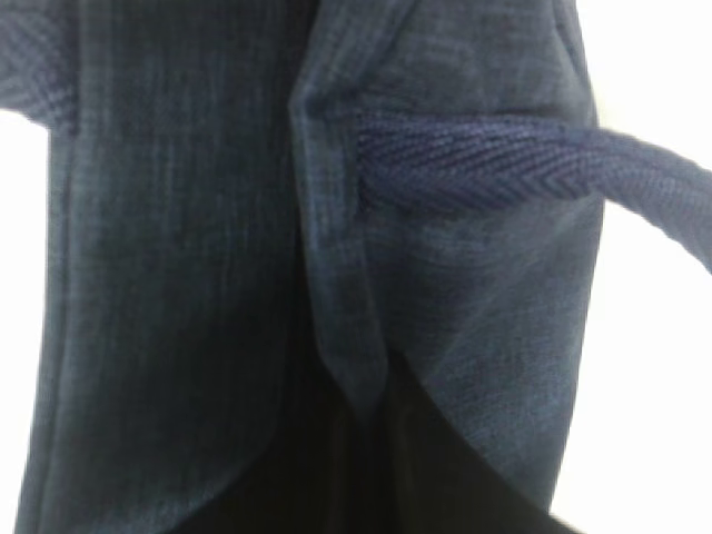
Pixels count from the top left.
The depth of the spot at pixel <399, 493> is 0.070 metres.
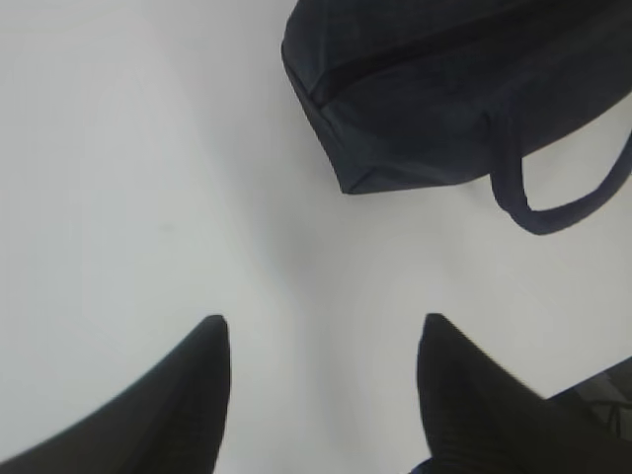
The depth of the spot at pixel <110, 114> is 0.372 metres.
